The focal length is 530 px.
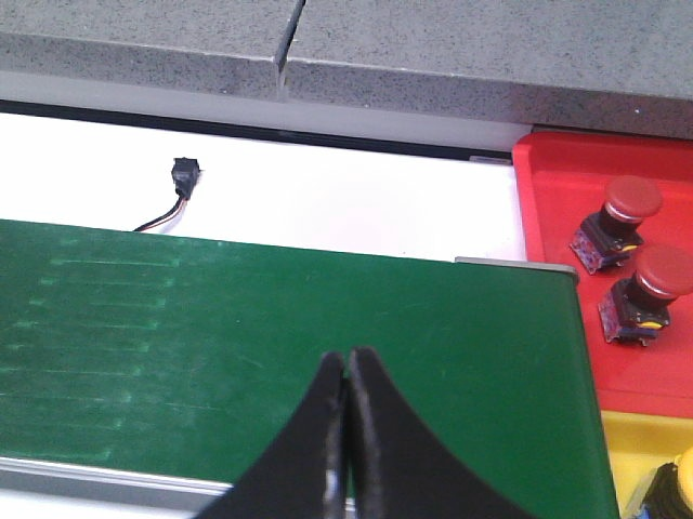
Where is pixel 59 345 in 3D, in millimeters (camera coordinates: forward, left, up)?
(302, 160, -55)

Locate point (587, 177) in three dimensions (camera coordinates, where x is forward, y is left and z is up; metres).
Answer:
(0.481, -0.219, 0.062)

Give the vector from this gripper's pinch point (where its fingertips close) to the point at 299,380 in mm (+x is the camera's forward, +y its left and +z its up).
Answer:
(176, 27, -41)

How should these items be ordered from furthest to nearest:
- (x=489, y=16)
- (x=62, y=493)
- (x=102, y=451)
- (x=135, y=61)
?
(x=489, y=16) → (x=135, y=61) → (x=62, y=493) → (x=102, y=451)

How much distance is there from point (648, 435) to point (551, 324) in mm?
93

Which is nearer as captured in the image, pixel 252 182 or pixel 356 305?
pixel 356 305

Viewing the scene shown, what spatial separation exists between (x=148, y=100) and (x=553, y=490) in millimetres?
450

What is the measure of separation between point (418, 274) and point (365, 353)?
0.227 meters

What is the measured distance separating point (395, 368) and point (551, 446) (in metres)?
0.087

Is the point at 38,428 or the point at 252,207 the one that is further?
the point at 252,207

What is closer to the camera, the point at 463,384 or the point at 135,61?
the point at 463,384

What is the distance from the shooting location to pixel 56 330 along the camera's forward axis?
0.308 m

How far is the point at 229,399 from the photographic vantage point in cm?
28.5

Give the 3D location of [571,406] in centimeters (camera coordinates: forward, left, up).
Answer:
(28.7, -12.2, -8.5)

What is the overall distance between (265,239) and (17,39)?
267mm

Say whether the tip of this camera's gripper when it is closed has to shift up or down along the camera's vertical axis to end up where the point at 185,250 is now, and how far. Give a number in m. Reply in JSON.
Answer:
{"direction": "up", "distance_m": 0.030}

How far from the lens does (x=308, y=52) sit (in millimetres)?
436

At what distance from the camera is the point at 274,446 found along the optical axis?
0.078 meters

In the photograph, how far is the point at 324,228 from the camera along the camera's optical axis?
0.446 metres

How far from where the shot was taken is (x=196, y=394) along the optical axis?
0.940ft

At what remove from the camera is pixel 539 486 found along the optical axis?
26.3 cm

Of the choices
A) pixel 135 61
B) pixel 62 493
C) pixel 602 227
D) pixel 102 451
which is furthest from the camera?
pixel 135 61

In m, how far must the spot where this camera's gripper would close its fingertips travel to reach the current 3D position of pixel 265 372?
0.188

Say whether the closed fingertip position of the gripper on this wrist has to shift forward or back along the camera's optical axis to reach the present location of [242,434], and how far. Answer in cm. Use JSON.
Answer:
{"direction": "forward", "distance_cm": 15.8}

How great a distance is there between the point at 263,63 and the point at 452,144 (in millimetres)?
187

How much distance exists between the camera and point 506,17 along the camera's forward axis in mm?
477

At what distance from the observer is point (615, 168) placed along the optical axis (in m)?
0.477
